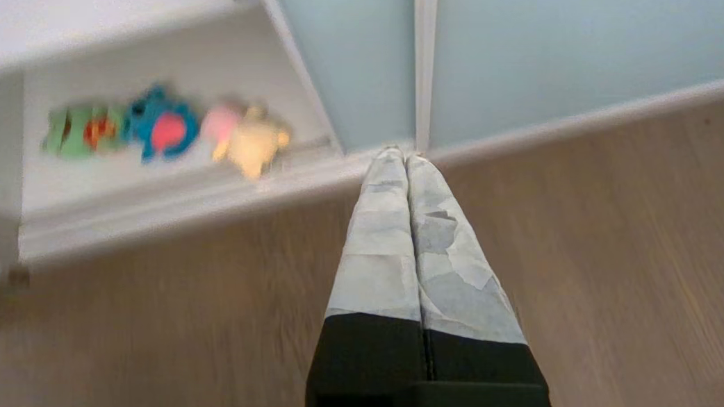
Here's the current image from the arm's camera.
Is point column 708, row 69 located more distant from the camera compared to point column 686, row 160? No.
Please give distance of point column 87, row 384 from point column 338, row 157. 0.762 m.
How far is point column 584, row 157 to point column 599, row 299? 0.329 m.
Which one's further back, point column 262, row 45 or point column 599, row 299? Point column 262, row 45.
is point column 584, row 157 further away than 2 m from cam No.
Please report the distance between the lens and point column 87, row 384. 0.998 m.
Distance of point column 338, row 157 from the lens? 1.006 m.
